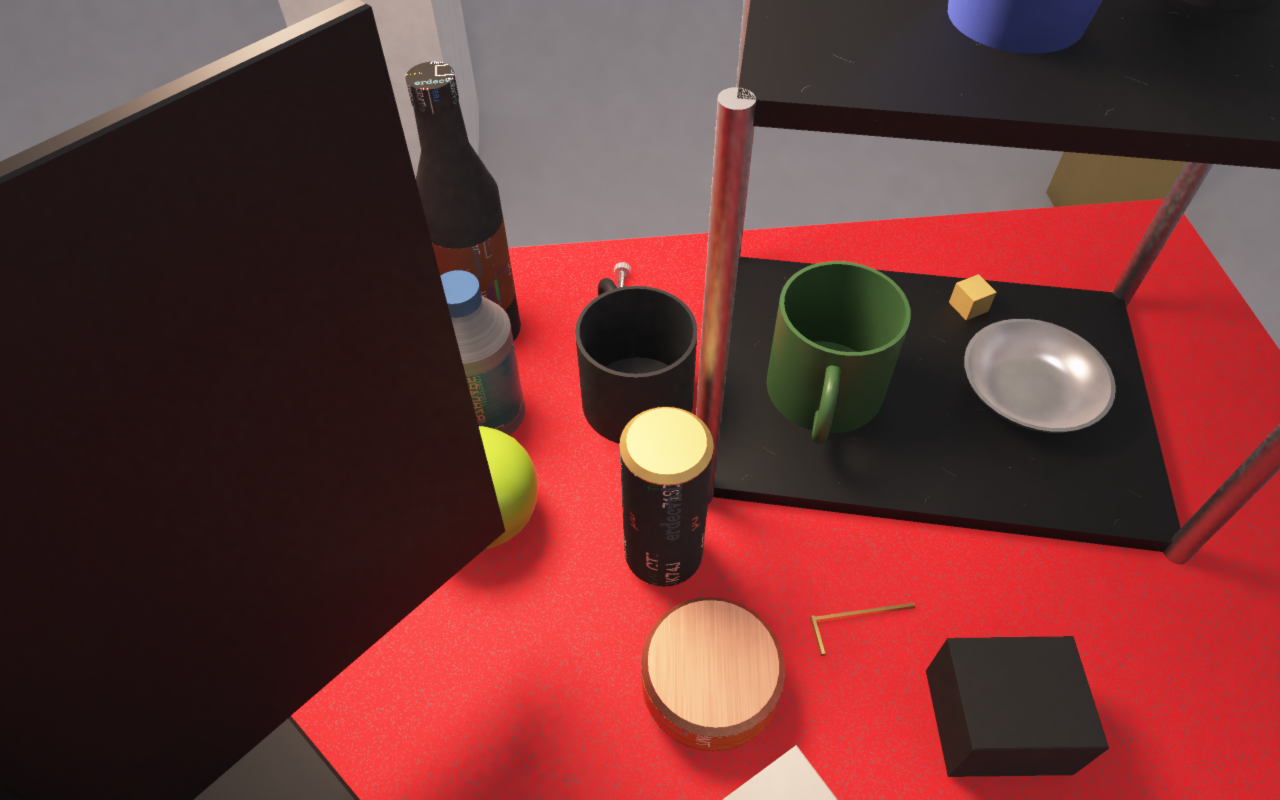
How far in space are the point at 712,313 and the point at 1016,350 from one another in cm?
33.0

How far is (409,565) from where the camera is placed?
462mm

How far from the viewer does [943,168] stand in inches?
90.78

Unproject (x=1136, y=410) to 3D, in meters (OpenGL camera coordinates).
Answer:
(0.367, -0.008, -0.666)

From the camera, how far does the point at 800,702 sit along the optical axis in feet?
1.803

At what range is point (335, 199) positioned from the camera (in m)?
0.298

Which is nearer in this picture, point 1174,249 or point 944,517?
point 944,517

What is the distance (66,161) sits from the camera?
0.229 metres

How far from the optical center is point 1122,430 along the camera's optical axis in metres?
0.655

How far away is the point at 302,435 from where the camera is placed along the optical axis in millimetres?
349

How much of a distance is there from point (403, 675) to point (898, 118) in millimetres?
428

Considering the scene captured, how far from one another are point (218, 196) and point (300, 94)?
0.039 meters

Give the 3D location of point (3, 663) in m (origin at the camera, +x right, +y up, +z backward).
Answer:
(-0.213, -0.088, -0.302)

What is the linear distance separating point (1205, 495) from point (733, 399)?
338 mm

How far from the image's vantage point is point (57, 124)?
244.9 cm

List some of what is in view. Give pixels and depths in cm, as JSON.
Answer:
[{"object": "bolt", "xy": [622, 273], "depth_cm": 76.2}, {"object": "hex key", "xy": [849, 615], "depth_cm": 58.0}]

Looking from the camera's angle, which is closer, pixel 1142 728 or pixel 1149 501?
pixel 1142 728
